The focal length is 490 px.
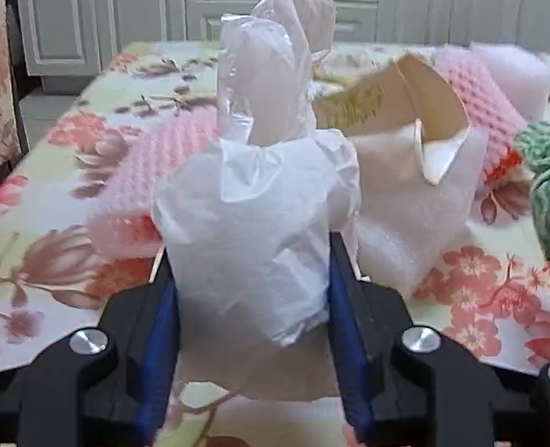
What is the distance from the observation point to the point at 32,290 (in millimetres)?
227

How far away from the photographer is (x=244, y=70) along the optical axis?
0.449 ft

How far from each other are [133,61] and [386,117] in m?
0.36

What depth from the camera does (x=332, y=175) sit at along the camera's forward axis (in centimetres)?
11.9

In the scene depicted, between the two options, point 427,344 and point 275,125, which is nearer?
point 427,344

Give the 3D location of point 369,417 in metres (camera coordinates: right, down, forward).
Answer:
(0.015, 0.031, 0.072)

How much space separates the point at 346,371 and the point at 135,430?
0.130 ft

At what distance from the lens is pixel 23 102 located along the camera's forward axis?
191.4 centimetres

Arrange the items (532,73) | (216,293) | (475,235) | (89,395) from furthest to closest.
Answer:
(532,73), (475,235), (216,293), (89,395)

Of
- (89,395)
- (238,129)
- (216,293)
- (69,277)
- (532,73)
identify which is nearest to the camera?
(89,395)

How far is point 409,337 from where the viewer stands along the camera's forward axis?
0.08 m

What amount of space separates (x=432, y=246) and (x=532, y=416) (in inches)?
6.40

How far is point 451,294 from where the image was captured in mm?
232

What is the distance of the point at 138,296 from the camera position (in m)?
0.10

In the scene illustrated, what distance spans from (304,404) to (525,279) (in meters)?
0.14

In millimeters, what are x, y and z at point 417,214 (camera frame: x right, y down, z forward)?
(66, -3, 223)

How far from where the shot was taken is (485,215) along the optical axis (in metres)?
0.28

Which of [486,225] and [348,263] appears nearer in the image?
[348,263]

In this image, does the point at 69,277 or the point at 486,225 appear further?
the point at 486,225

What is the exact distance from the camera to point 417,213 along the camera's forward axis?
222 millimetres

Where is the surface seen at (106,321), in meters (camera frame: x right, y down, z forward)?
(-0.033, 0.020, 0.092)

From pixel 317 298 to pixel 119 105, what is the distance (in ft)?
1.18

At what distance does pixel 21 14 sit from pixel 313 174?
2.12 meters
